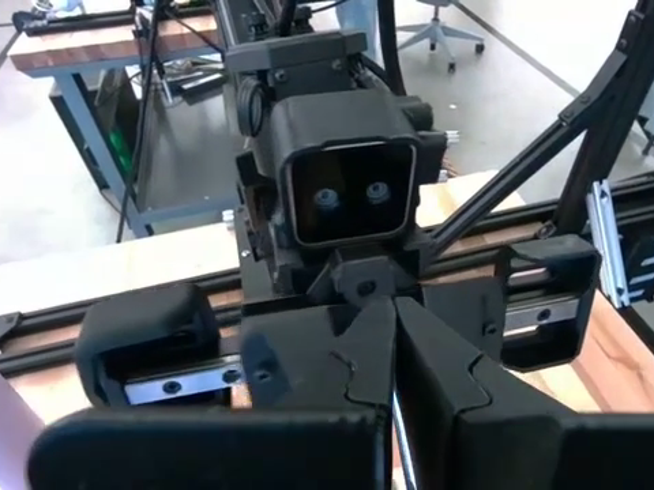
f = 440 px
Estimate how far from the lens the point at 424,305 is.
roughly 14.0 cm
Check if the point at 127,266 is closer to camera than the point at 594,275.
no
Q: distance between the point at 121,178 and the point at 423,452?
roughly 163.8 cm
